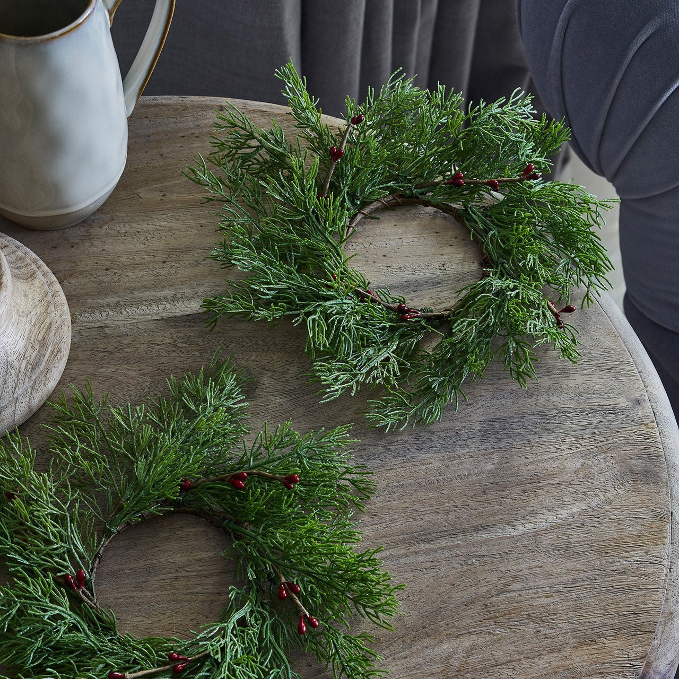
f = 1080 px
Guess the length of the berry cluster at (242, 479). ~6.8 centimeters
Tell me the width of the pine candle ring wreath at (394, 172) in the real world. ~29.6 centimeters
What is the direct line distance between the brown vine stem at (290, 593) and the pine candle ring wreath at (394, 172)? ~32.8 centimeters
